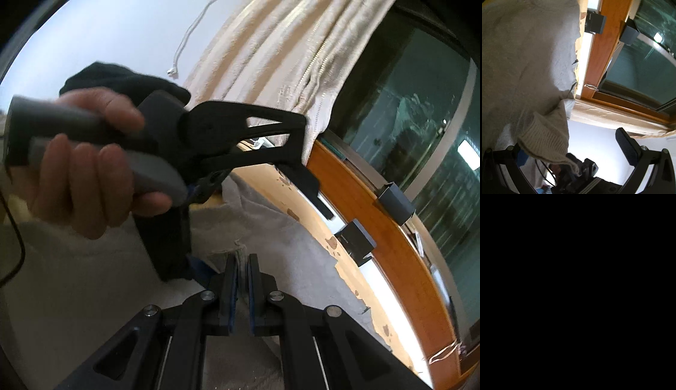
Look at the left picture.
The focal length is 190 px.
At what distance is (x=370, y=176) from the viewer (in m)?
0.469

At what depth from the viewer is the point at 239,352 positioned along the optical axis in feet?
0.427

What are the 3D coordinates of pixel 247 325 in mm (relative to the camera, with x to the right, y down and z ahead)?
(5, 107, 153)

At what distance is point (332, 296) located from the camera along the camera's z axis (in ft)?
0.842

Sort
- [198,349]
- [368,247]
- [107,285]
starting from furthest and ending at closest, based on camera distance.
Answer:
[368,247] > [107,285] > [198,349]

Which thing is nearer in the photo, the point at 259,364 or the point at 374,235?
the point at 259,364

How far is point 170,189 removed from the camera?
0.312 ft

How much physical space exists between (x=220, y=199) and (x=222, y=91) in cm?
64.4

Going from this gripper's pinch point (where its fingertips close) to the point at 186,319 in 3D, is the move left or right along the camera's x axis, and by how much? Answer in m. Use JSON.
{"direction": "left", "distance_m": 0.023}

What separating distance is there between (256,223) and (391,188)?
0.341 meters

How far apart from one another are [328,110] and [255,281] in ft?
1.992

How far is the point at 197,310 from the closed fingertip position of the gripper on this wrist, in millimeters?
64

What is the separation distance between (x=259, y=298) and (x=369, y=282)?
0.481 metres

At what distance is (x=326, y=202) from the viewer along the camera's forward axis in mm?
501

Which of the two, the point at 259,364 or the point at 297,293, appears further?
the point at 297,293

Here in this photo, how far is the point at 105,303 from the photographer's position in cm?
10.1

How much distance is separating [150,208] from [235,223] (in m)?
0.171

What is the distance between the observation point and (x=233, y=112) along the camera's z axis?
100 mm

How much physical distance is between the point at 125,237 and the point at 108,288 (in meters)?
0.054

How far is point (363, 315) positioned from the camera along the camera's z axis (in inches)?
10.29

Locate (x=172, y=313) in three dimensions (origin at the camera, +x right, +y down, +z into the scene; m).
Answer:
(-0.031, 0.046, 0.071)

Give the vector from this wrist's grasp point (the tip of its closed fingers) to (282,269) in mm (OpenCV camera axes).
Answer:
(54, 41, 114)

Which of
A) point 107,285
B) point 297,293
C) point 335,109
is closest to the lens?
point 107,285

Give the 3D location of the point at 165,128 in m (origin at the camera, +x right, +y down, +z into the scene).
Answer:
(-0.041, -0.045, 0.087)

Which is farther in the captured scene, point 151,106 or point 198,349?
point 151,106

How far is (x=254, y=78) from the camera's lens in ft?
1.914

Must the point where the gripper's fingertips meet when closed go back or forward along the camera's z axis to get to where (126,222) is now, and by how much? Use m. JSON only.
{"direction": "forward", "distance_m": 0.032}
